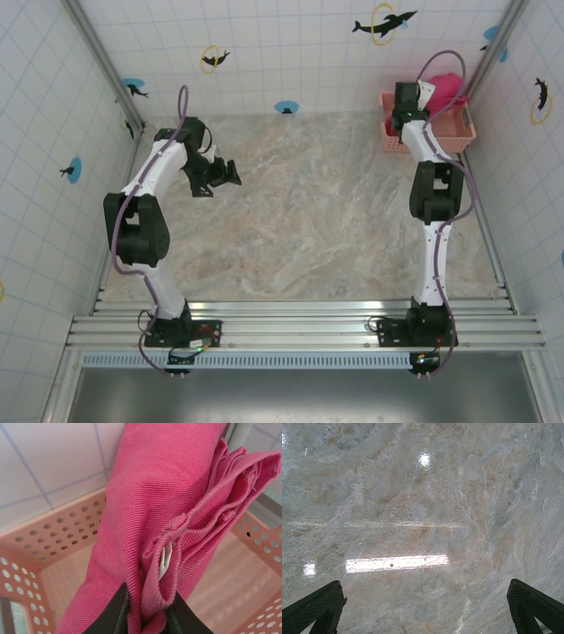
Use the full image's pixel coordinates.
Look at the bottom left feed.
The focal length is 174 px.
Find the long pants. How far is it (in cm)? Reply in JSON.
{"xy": [145, 502], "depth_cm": 9.6}
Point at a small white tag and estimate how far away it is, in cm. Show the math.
Location: (165, 560)
Edges: (160, 578), (169, 543)
Size in pixels = √((169 − 160)² + (578 − 543)²) = 36 px
Real size ≈ 1.7 cm
Depth = focal length × real size ÷ size in pixels = 174 × 1.7 ÷ 36 = 8.2 cm
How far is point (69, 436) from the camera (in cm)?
14.8
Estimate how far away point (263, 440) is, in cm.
21.8
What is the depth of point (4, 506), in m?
0.16
